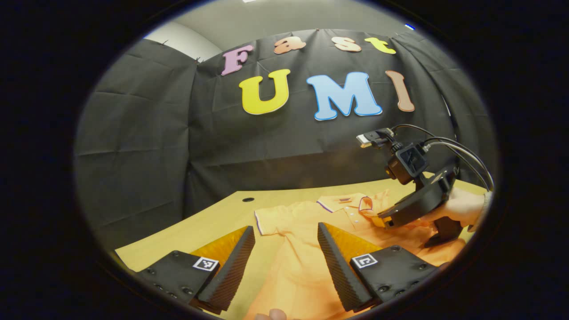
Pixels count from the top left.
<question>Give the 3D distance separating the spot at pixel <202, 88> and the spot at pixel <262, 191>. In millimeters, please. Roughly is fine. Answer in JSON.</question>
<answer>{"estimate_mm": 1108}</answer>
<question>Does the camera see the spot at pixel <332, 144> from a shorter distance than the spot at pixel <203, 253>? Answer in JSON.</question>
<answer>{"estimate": false}</answer>
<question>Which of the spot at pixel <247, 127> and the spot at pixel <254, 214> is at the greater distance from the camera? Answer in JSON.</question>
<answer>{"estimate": "spot at pixel <247, 127>"}</answer>
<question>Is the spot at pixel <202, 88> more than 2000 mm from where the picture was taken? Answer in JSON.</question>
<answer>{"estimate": false}</answer>
